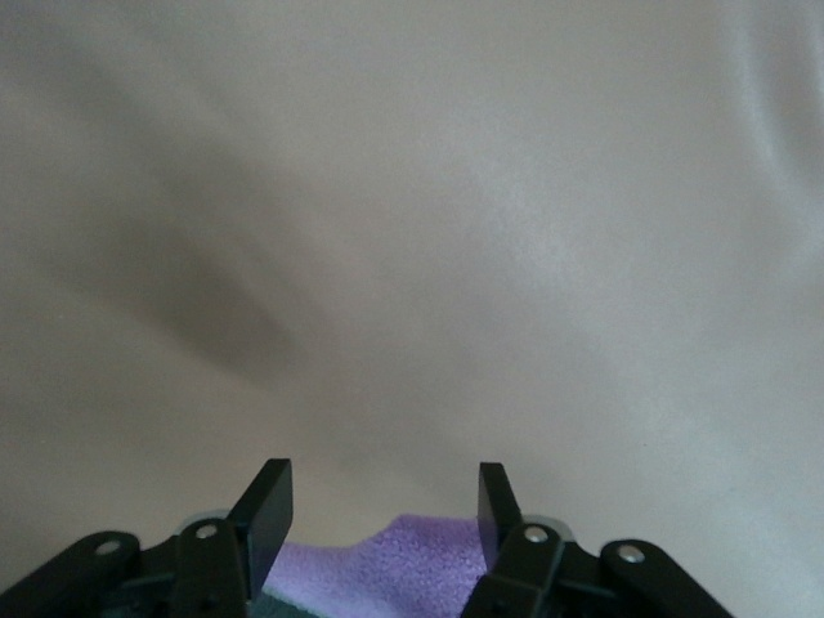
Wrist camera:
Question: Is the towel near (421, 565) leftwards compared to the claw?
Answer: No.

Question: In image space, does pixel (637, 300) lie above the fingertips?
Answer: Yes.

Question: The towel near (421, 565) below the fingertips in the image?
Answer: Yes.

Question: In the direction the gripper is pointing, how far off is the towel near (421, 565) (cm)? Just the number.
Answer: 0.8

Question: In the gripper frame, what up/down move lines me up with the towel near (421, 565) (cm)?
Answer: down 2.7

